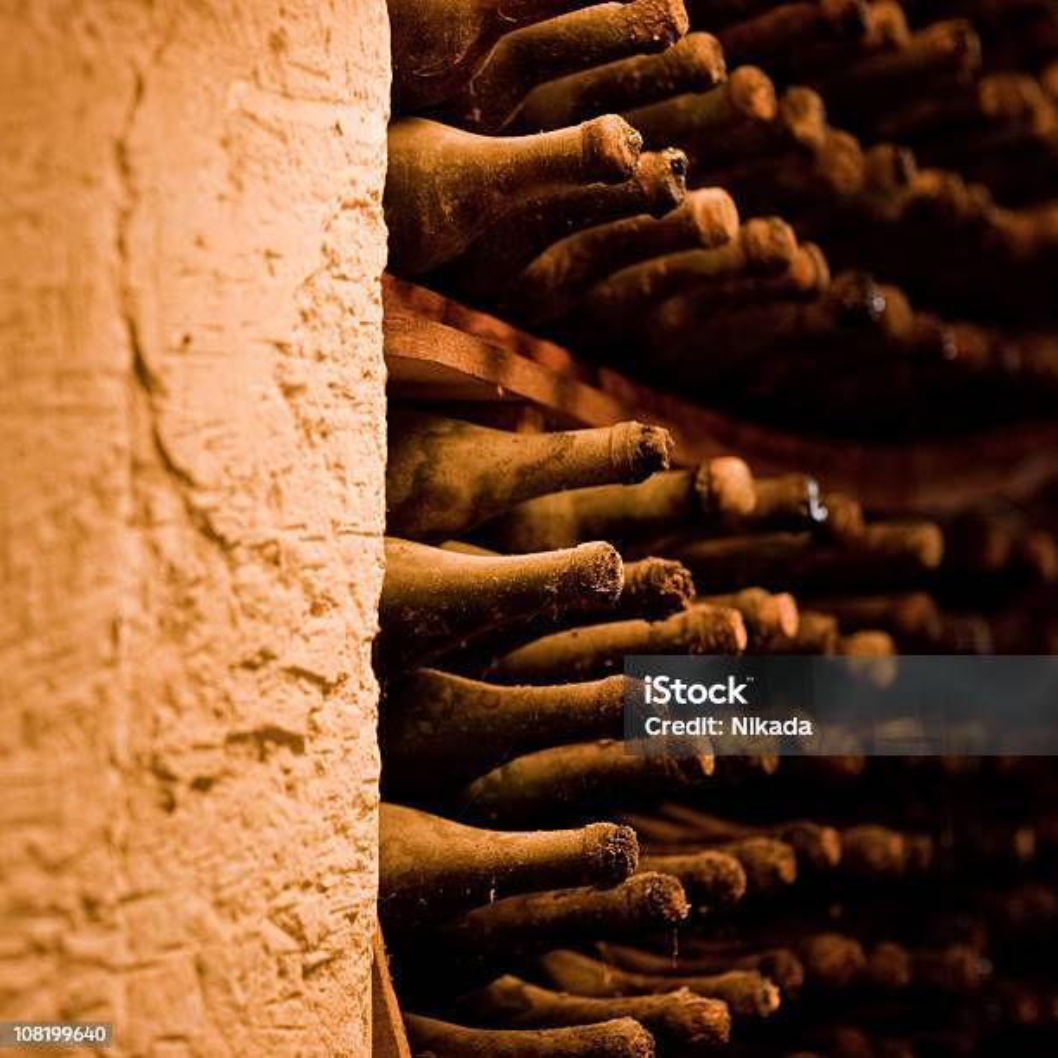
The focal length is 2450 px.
Find the distance between the wine bottle at pixel [500, 467] and the camera. It's roughly 47 inches from the lens.
